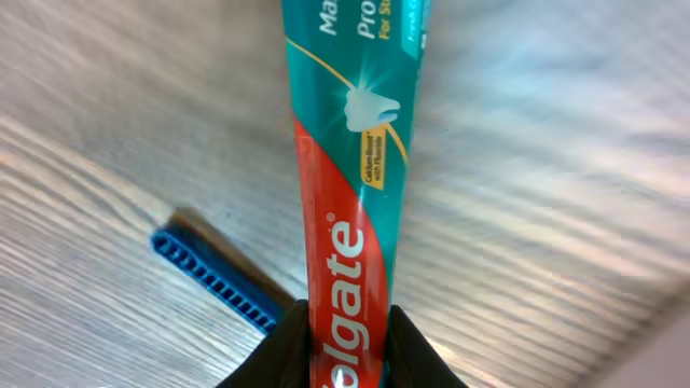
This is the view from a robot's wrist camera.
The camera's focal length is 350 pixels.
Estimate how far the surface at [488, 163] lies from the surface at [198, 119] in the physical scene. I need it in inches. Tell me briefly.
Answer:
Best guess: 4.0 inches.
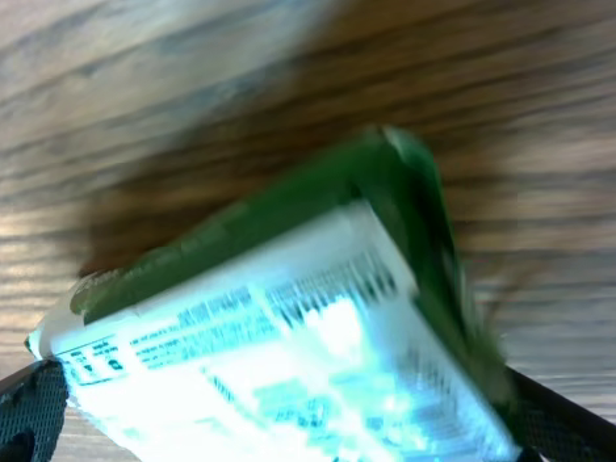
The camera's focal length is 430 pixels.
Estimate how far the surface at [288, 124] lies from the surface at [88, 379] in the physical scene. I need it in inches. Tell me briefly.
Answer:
Best guess: 2.6 inches.
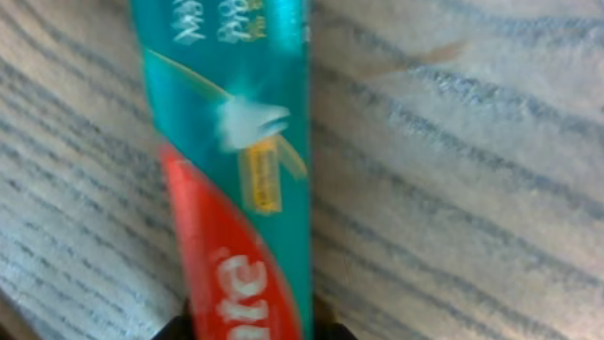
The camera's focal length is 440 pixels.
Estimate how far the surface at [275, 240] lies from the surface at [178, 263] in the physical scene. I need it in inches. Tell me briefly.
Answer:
Best guess: 1.1 inches.
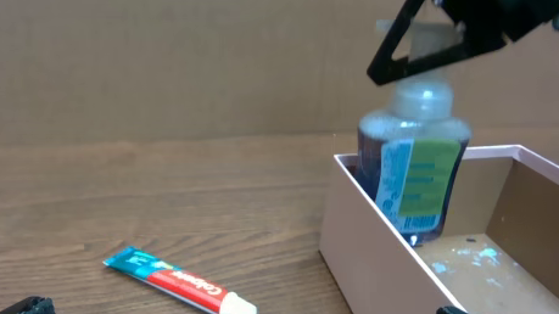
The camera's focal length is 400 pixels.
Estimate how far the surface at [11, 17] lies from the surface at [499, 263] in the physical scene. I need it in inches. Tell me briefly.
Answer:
Best guess: 24.5 inches.
